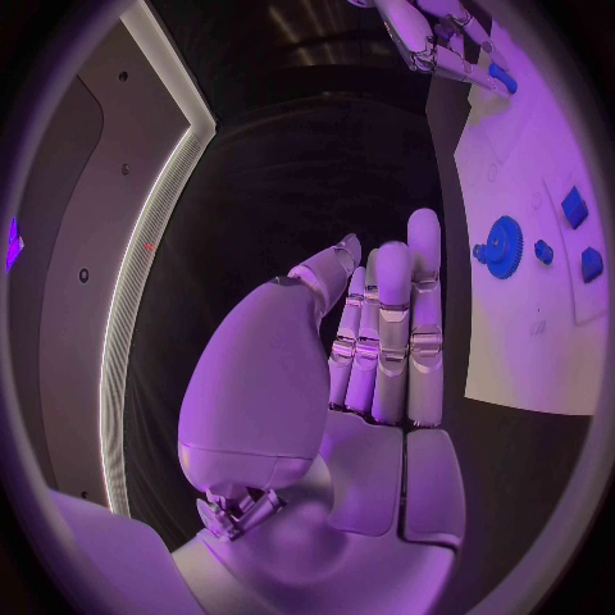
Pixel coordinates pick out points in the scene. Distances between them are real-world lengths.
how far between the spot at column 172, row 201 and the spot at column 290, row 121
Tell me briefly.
Looks like 1135mm.
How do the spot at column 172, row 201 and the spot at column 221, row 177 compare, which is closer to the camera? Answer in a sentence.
The spot at column 221, row 177 is closest.
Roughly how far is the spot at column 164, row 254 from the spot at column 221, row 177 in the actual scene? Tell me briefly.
Straight line: 628mm.
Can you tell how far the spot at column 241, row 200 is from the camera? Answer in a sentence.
It's 855mm away.
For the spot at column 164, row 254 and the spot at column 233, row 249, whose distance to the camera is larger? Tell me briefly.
The spot at column 164, row 254, I'd say.
